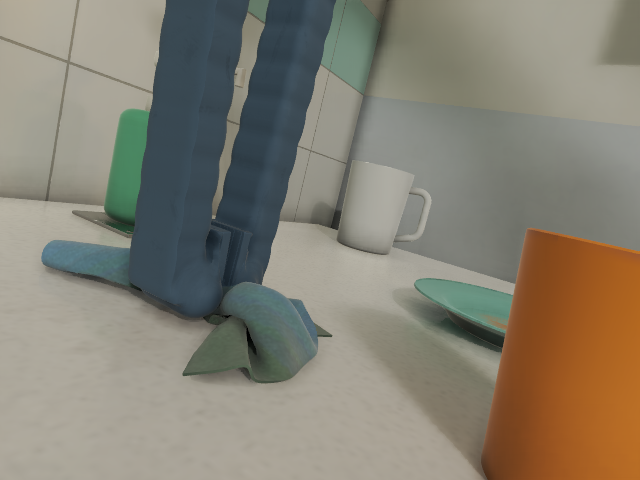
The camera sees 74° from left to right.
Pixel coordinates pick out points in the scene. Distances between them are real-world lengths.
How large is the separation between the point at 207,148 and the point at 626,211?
0.725 metres

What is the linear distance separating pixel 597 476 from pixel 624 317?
0.146ft

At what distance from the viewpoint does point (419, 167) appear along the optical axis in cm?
84.8

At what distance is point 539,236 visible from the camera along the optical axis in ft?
0.436

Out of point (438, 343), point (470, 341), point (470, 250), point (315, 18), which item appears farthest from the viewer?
point (470, 250)

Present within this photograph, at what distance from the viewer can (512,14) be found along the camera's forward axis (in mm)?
764

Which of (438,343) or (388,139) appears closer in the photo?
(438,343)

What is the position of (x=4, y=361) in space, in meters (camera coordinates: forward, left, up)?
(0.143, 0.107, -0.041)

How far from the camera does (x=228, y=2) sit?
0.582ft

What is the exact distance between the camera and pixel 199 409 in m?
0.143

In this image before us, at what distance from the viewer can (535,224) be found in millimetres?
740

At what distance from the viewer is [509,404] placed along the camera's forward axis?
0.448 ft

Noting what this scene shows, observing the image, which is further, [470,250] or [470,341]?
[470,250]

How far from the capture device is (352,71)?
85.0cm

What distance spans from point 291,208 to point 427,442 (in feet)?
2.183

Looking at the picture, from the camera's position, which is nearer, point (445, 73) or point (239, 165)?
point (239, 165)

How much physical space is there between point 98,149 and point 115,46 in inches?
4.35

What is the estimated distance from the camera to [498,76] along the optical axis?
0.775m

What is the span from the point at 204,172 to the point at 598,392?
0.165 m

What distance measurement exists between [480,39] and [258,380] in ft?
2.706

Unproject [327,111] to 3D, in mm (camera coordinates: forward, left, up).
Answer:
(815, -14, 247)

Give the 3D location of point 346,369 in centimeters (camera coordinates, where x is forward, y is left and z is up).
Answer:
(20.4, -1.3, -6.2)

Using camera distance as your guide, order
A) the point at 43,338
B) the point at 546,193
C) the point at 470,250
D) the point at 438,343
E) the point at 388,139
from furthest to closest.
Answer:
the point at 388,139 > the point at 470,250 > the point at 546,193 > the point at 438,343 > the point at 43,338
